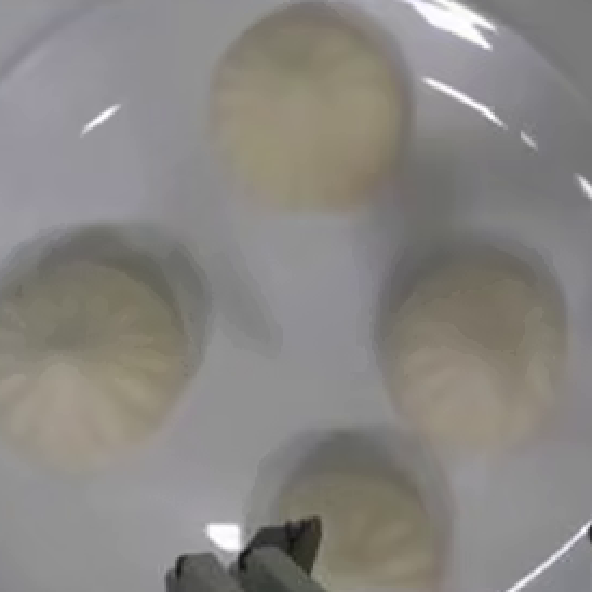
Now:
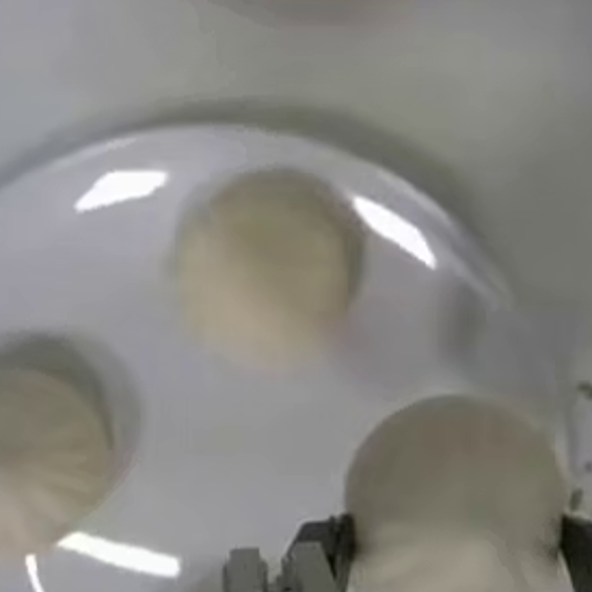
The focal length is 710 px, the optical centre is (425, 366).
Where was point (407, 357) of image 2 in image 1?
[474, 191]
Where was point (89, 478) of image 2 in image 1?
[170, 362]
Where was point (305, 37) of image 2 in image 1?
out of view
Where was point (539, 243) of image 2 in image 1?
[590, 49]
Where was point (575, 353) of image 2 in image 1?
out of view
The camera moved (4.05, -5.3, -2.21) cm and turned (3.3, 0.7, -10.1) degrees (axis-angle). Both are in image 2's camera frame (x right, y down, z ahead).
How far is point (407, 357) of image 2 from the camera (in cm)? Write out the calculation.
Same point in image 1: (474, 191)
Lens distortion: small
Without the rotation = (474, 191) rotated by (-3.3, -0.7, 10.1) degrees = (491, 244)
Shift in y = 244 - 357 = -113 px
Pixels from centre = 244 - 366 = -122 px
Depth = (focal length × move down - pixels from centre × move ahead) / shift = (710 × (-5.3) - (-122) × (-2.21)) / (-113) = (-3763 - 269.62) / (-113) = -4032.62 / (-113) = 35.7 cm
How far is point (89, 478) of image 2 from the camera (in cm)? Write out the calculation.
Same point in image 1: (170, 362)
Lens distortion: small
Without the rotation = (170, 362) rotated by (-3.3, -0.7, 10.1) degrees = (161, 357)
Shift in y = 357 - 478 = -121 px
Pixels from centre = 357 - 366 = -9 px
Depth = (focal length × move down - pixels from centre × move ahead) / shift = (710 × (-5.3) - (-9) × (-2.21)) / (-121) = (-3763 - 19.89) / (-121) = -3782.89 / (-121) = 31.3 cm
